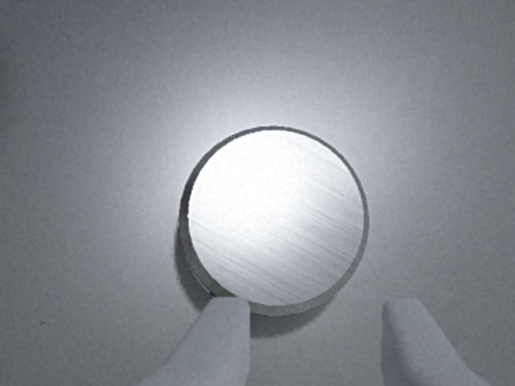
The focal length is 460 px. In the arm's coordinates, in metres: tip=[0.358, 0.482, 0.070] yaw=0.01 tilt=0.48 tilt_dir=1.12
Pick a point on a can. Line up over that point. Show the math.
Can: pixel (274, 220)
Going straight down, the gripper lands at: (252, 322)
Gap right in the image ~ 0.003 m
Gap up in the image ~ 0.042 m
Image right, in the arm's axes = (cos(yaw), sin(yaw)) = (cos(0.01), sin(0.01)) = (1.000, 0.010)
Image up, in the arm's axes = (-sin(yaw), cos(yaw)) = (-0.010, 1.000)
Move = gap right * image right + gap up * image up = 0.003 * (1.000, 0.010) + 0.042 * (-0.010, 1.000) = (0.003, 0.042) m
New position = tip + move = (0.358, 0.482) + (0.003, 0.042) = (0.361, 0.524) m
Distance to move = sqrt(0.003**2 + 0.042**2) = 0.042 m
Lined up before moving (within 0.02 m)? 0.042 >= 0.02, so no
